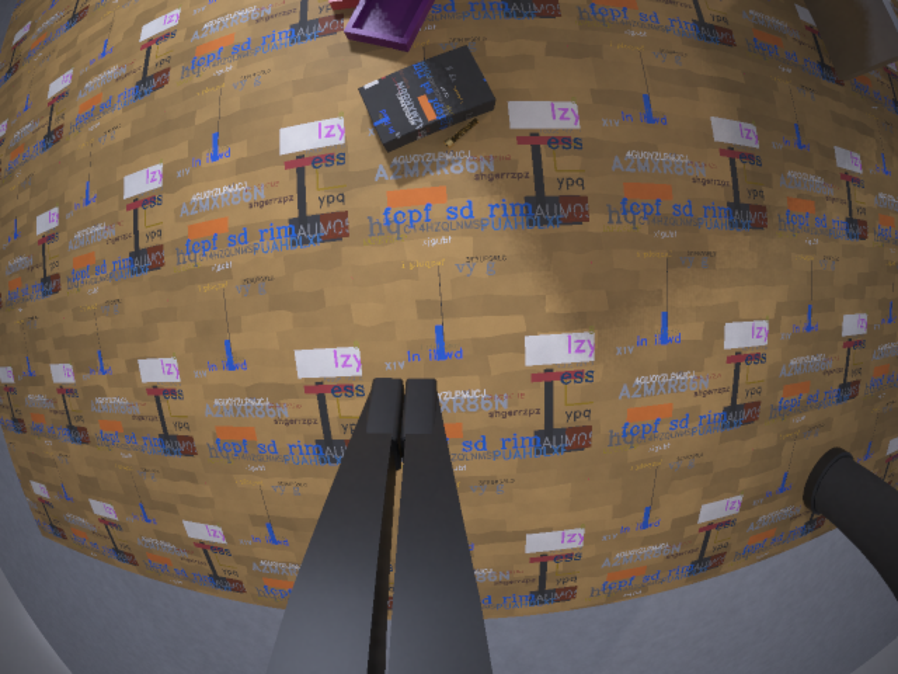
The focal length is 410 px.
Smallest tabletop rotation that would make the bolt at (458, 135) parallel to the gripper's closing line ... 42 degrees
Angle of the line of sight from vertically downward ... 10 degrees
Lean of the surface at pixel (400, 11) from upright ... 90 degrees
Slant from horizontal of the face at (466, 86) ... 0 degrees
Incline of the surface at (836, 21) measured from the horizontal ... 90 degrees
